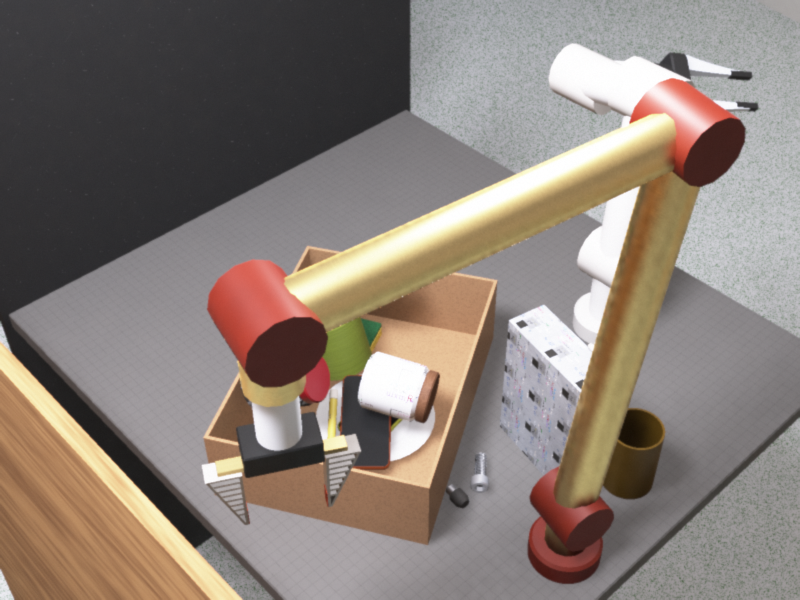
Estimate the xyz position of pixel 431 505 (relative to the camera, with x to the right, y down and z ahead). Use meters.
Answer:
(0.040, 0.261, 1.372)

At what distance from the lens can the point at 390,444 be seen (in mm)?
1493

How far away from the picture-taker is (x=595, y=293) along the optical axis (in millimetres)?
1641

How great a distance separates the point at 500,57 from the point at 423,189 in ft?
7.176

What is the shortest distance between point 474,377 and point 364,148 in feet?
2.228

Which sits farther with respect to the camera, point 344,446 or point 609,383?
point 609,383

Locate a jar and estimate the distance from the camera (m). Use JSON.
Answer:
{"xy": [398, 388], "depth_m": 1.457}

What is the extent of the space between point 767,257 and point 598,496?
82.02 inches

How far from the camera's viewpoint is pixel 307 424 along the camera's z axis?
97.2 centimetres

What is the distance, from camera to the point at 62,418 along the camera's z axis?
1.109m

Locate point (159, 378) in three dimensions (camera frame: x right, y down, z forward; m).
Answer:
(-0.363, 0.119, 1.630)

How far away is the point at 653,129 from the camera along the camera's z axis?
3.145 feet

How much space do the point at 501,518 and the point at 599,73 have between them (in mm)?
628

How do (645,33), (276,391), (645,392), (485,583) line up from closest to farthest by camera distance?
1. (276,391)
2. (485,583)
3. (645,392)
4. (645,33)

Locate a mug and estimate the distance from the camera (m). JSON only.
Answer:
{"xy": [633, 462], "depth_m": 1.407}

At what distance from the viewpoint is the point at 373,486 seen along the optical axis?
53.36 inches

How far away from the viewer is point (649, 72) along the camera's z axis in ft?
4.614

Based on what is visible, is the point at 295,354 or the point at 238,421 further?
the point at 238,421

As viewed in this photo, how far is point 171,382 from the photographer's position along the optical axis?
5.327ft
